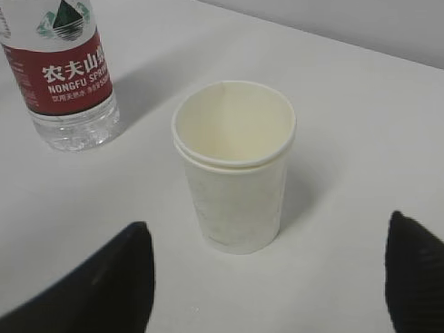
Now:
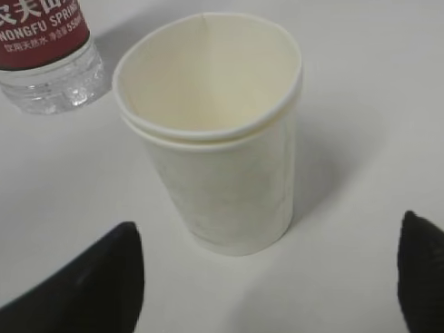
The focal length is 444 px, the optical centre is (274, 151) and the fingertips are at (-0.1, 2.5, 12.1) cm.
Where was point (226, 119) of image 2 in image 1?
[241, 153]
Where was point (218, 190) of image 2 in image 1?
[238, 202]
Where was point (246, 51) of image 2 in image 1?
[253, 107]
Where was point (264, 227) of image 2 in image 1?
[263, 231]
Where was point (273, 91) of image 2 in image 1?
[271, 135]
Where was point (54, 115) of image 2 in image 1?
[79, 152]
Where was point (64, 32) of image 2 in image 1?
[98, 86]
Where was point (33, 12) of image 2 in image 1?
[78, 71]
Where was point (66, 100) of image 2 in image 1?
[91, 139]
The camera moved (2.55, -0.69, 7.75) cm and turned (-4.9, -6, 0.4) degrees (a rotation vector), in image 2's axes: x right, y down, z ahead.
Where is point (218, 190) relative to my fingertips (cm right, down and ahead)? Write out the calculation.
Match in image 1: (238, 202)
Lens distortion: small
Without the rotation = (238, 202) rotated by (4.9, 6, -0.4) degrees = (285, 164)
Parallax in x = 285 − 218 = 67 px
Pixels from centre = 285 − 274 = 11 px
Depth = (focal length × move right − pixels from centre × move ahead) / parallax = (444 × 2.55 − 11 × 7.75) / 67 = (1132.2 − 85.25) / 67 = 1046.95 / 67 = 15.6 cm
Right of the camera = (x − centre x) × depth / focal length = (218 − 274) × 15.6 / 444 = -2.0 cm
Down from the camera = (y − centre y) × depth / focal length = (190 − 151) × 15.6 / 444 = 1.4 cm
Offset = (right, down, depth) − fingertips = (-2.0, 1.4, 15.6) − (-0.1, 2.5, 12.1) = (-1.9, -1.1, 3.5) cm
Is that point where the fingertips would close? no
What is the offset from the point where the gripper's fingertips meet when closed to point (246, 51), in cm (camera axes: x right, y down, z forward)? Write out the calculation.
Match in image 1: (253, 107)
Lens distortion: small
Without the rotation = (253, 107) rotated by (4.9, 6, -0.4) degrees = (299, 68)
Parallax in x = 299 − 246 = 53 px
Pixels from centre = 299 − 274 = 25 px
Depth = (focal length × move right − pixels from centre × move ahead) / parallax = (444 × 2.55 − 25 × 7.75) / 53 = (1132.2 − 193.75) / 53 = 938.45 / 53 = 17.7 cm
Right of the camera = (x − centre x) × depth / focal length = (246 − 274) × 17.7 / 444 = -1.1 cm
Down from the camera = (y − centre y) × depth / focal length = (51 − 151) × 17.7 / 444 = -4.0 cm
Offset = (right, down, depth) − fingertips = (-1.1, -4.0, 17.7) − (-0.1, 2.5, 12.1) = (-1.0, -6.5, 5.6) cm
Is that point where the fingertips would close? no
